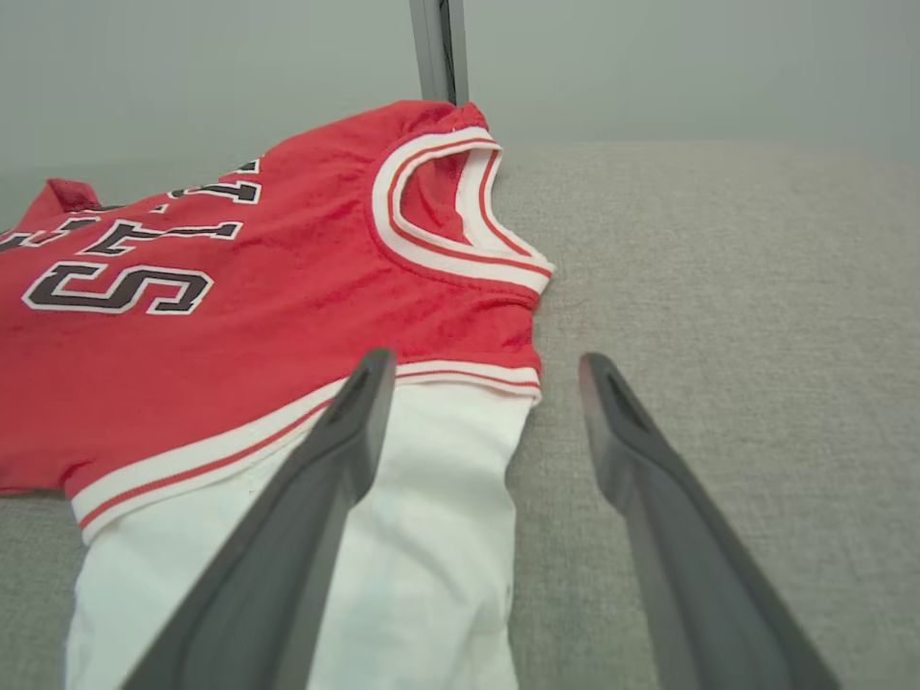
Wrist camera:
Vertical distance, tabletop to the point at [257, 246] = 0.025 m.
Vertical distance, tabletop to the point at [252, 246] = 0.025 m.
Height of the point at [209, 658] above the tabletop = 0.075 m.
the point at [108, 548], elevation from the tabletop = 0.000 m.
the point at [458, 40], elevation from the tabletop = 0.024 m.
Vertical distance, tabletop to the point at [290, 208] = 0.031 m.
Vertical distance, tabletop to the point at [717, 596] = 0.067 m.
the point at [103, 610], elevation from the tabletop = 0.000 m.
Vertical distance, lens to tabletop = 0.133 m.
